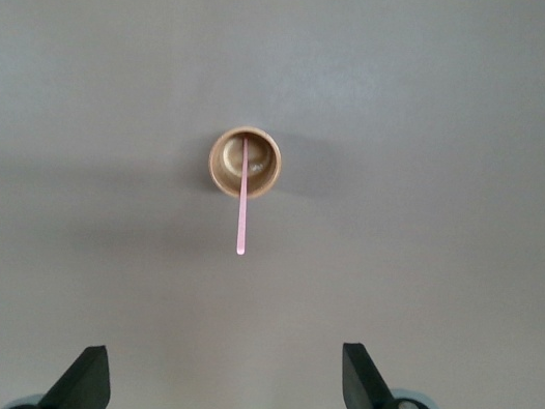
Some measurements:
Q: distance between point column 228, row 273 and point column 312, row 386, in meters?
0.239 meters
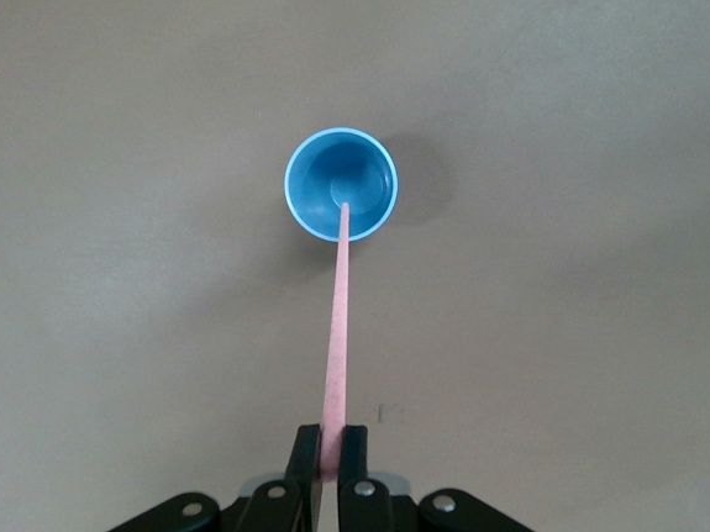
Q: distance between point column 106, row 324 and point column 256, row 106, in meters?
0.269 meters
